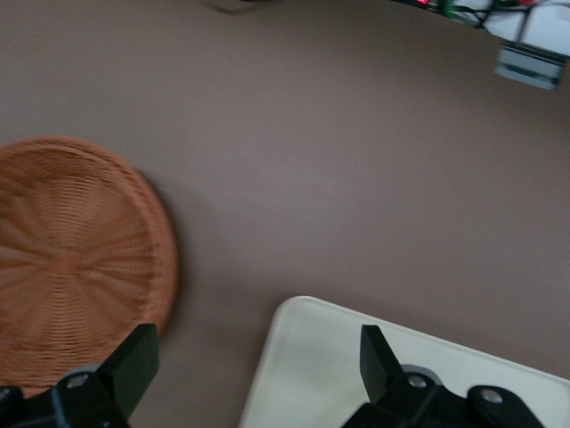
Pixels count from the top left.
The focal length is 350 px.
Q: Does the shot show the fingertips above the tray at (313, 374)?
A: Yes.
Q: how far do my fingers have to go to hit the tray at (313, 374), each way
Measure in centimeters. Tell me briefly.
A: Shift 4.4 centimeters right, 17.6 centimeters down and 22.6 centimeters forward.
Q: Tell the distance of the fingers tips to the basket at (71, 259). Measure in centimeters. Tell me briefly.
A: Approximately 36.0 centimeters.
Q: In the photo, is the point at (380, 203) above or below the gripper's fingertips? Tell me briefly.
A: In the photo, the point at (380, 203) is above the gripper's fingertips.
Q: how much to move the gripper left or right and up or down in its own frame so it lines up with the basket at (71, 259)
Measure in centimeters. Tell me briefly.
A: It's 25.1 centimeters left and 4.1 centimeters down.
